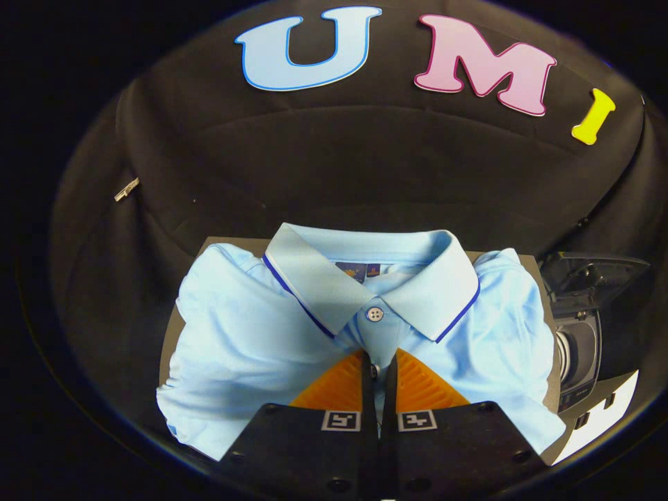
> Does the camera see the point at (197, 204) at a greater distance than the point at (225, 131)? True or false?
true
> the depth at the point at (253, 213) (mm)? A rough figure will do. Say it as you would aloud.
seven hundred eighty-four millimetres
> For this photo, is the point at (355, 152) or the point at (281, 193) closer to the camera?
the point at (355, 152)
> Depth to the point at (355, 190), please. (in mm) A rough figure will do. Say it as you would aloud.
six hundred fifty-four millimetres
